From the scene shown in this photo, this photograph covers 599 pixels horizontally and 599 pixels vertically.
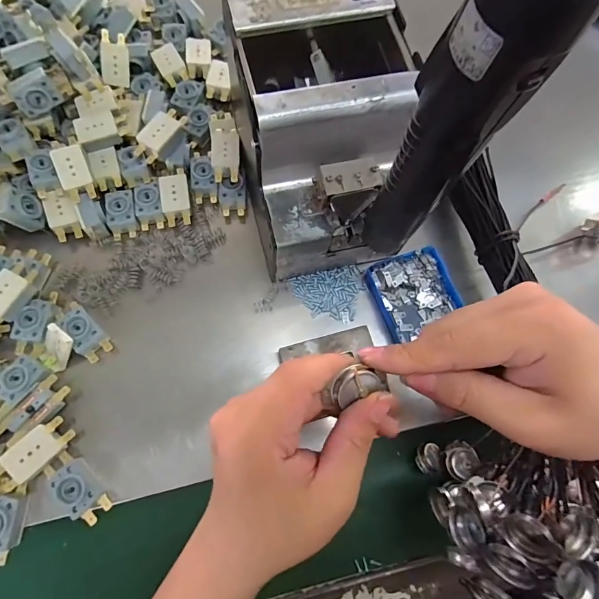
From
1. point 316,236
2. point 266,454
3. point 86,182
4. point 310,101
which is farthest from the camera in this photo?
point 86,182

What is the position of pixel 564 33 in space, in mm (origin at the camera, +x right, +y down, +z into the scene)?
(80, -80, 122)

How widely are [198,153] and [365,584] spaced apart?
43.2 centimetres

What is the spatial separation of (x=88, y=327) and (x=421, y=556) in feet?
1.138

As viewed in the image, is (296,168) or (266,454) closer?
(266,454)

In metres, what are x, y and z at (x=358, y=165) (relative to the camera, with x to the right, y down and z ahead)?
(0.043, -0.098, 0.287)

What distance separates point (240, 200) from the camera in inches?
14.90

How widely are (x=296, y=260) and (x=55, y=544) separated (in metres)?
0.311

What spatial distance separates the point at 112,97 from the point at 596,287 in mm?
857

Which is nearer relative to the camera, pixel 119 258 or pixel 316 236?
pixel 316 236

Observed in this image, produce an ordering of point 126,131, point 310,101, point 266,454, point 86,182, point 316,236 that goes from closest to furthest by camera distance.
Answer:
point 266,454, point 310,101, point 316,236, point 86,182, point 126,131

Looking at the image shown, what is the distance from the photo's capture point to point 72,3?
40.1 centimetres

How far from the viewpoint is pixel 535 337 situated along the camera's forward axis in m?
0.167

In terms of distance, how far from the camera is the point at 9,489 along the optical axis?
0.918 ft

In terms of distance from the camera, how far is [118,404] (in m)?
0.328

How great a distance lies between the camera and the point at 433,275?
0.373 m

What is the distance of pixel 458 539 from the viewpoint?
9.87 inches

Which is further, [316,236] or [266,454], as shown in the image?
[316,236]

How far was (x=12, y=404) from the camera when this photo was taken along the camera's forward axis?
0.299 meters

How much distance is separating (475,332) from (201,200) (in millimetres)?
300

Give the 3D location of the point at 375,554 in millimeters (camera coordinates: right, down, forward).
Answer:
(65, 219, 326)

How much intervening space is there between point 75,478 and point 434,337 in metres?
0.283

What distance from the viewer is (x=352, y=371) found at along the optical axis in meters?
0.186
